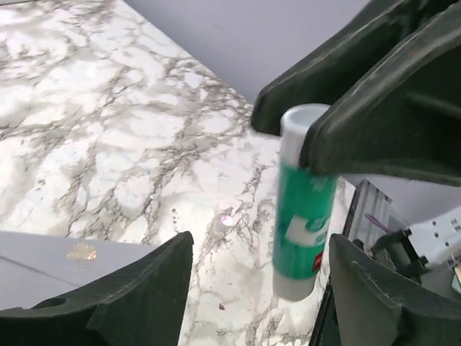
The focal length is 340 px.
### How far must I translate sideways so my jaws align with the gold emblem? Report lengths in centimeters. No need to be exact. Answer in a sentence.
I need to move sideways to line up with the gold emblem, and the move is 22 cm left.

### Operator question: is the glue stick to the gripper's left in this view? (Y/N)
N

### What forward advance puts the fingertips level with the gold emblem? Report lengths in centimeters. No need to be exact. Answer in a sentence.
Measured along the approach axis, the fingertips are short of the gold emblem by 12 cm.

